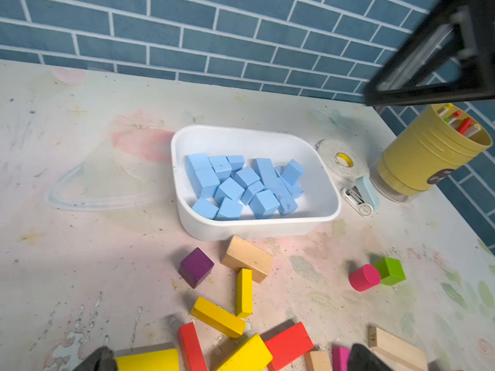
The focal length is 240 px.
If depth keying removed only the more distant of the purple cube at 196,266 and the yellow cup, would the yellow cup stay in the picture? no
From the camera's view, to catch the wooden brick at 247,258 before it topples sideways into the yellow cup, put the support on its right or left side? right
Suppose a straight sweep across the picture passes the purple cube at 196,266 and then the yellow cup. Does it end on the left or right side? right
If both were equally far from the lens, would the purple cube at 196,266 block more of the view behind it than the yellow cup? no
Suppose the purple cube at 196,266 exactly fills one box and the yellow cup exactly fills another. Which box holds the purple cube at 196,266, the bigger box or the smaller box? the smaller box
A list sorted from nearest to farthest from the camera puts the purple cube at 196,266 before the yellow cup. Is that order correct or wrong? correct
